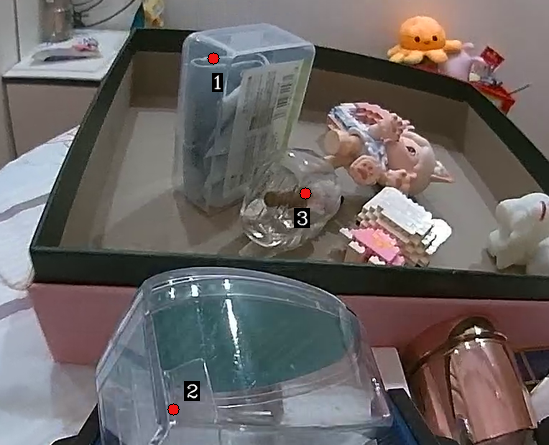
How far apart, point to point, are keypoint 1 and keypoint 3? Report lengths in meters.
0.079 m
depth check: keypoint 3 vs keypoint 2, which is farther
keypoint 3
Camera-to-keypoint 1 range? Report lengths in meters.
0.178 m
